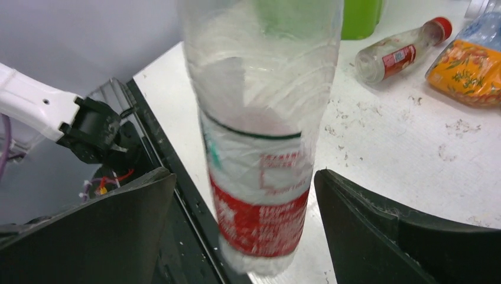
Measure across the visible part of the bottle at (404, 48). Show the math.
Actual span ≈ 5.2 cm
Opposite edges: (397, 34), (412, 64)
Apparent span = √((412 - 397)² + (64 - 34)²) = 34 px
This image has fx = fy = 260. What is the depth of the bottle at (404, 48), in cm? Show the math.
Depth = focal length × actual span / apparent span = 260 × 5.2 / 34 = 39.8 cm
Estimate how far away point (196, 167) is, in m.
0.449
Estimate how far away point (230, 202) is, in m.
0.112
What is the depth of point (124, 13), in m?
0.590
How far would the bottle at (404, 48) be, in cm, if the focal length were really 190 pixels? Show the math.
Depth = focal length × actual span / apparent span = 190 × 5.2 / 34 = 29.1 cm
